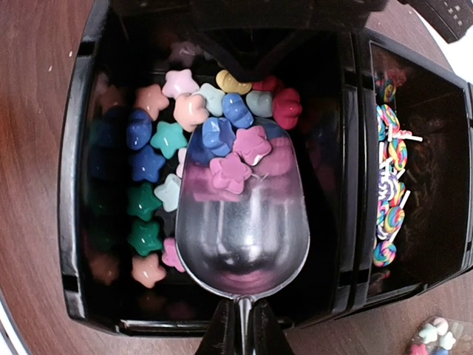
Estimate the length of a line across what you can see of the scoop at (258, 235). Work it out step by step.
Real size ≈ 5.7 cm
Endpoints: (176, 246), (308, 229)
Size in pixels = sqrt((308 - 176)^2 + (246 - 229)^2) = 133 px
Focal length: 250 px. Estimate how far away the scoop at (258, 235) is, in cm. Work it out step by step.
Depth = focal length * real size / size in pixels = 250 * 5.7 / 133 = 10.7 cm
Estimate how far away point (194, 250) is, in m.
0.102
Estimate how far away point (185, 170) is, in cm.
12.1
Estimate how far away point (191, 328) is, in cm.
11.3
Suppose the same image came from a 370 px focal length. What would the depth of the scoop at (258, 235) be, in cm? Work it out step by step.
Depth = focal length * real size / size in pixels = 370 * 5.7 / 133 = 15.9 cm
